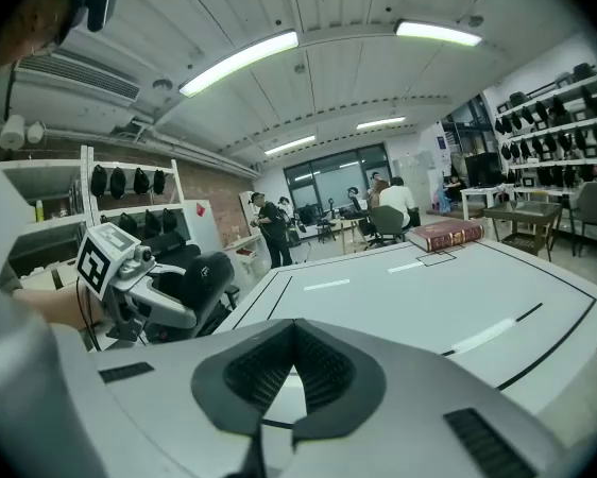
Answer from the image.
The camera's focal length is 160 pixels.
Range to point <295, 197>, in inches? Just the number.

194.9

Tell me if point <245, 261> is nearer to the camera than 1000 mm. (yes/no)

No.

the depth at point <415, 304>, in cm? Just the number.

25.1

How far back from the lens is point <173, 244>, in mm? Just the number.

1100

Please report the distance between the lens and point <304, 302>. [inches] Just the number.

14.9

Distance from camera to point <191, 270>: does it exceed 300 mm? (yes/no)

No.

